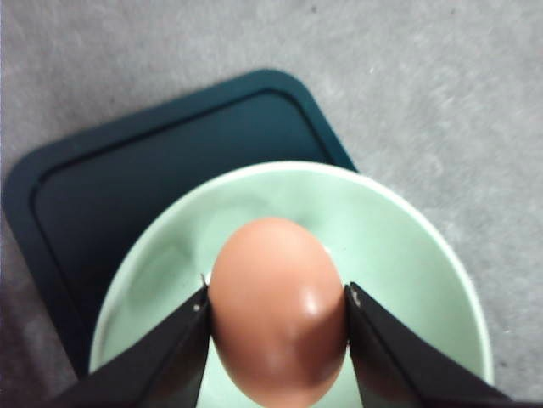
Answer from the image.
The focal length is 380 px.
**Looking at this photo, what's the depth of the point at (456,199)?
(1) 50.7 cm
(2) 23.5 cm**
2

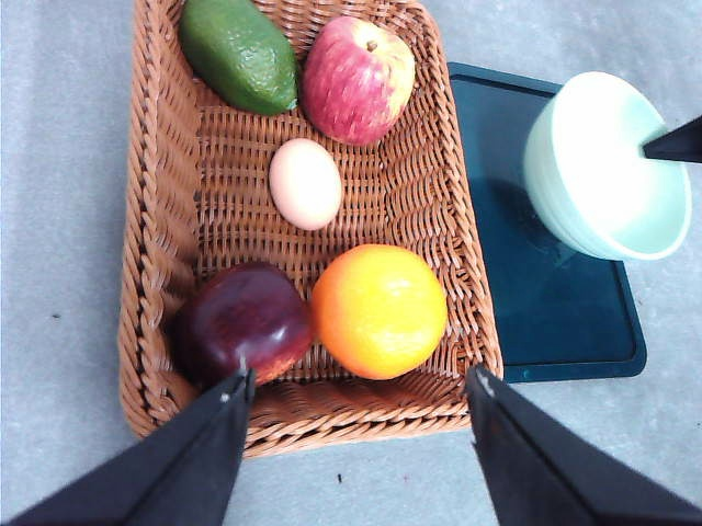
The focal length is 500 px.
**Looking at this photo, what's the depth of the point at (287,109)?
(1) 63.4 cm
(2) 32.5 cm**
2

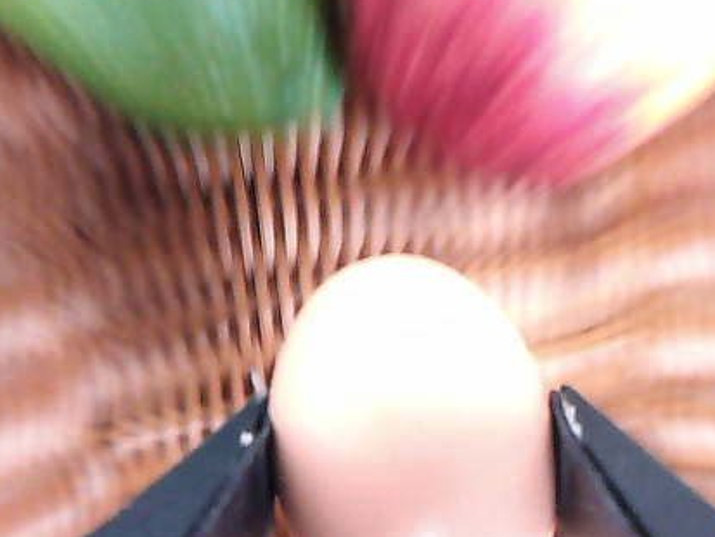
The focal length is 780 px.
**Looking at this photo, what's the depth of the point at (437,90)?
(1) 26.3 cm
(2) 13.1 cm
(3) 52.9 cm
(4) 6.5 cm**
2

